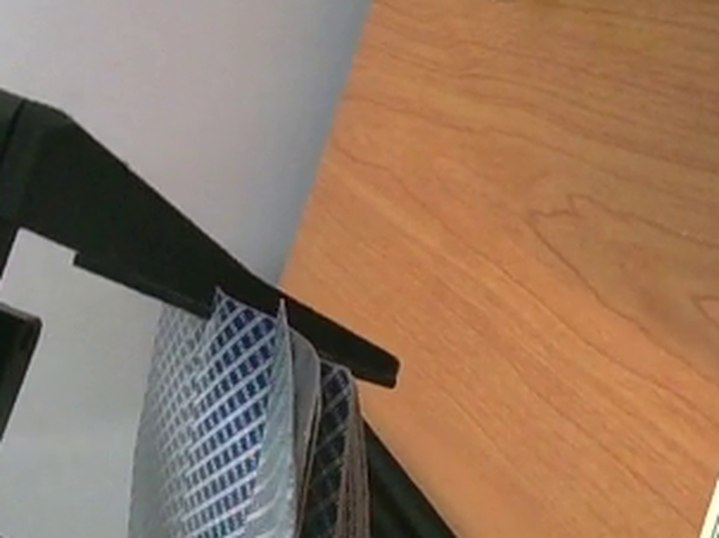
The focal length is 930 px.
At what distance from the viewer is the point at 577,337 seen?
31.3 cm

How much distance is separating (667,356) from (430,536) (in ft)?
0.44

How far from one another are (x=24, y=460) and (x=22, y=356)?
0.40 meters

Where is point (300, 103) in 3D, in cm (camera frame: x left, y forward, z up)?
(3.5, 54.6, 9.6)

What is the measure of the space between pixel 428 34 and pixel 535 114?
10.2cm

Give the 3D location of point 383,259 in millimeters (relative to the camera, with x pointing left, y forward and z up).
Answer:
(-10, 436, 4)

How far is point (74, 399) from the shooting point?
562 mm

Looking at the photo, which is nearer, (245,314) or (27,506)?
(245,314)

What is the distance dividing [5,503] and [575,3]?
0.45 metres

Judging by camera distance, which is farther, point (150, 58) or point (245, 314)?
point (150, 58)

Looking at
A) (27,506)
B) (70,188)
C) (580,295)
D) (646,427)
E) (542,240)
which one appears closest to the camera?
(70,188)

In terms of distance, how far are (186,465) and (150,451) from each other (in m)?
0.02

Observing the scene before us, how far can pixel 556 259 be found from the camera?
0.33 meters

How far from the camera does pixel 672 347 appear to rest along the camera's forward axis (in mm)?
277

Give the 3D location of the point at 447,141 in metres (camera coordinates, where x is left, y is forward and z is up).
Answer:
(-0.037, 0.405, 0.054)

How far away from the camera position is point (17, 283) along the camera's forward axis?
0.52m

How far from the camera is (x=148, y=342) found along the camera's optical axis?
567 mm

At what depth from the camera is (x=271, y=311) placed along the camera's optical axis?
0.535 feet

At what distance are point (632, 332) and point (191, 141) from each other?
31.2cm

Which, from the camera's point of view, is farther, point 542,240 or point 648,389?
point 542,240

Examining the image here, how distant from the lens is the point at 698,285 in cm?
27.3

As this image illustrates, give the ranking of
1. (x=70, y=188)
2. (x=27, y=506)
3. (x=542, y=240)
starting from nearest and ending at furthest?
(x=70, y=188)
(x=542, y=240)
(x=27, y=506)

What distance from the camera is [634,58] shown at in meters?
0.31
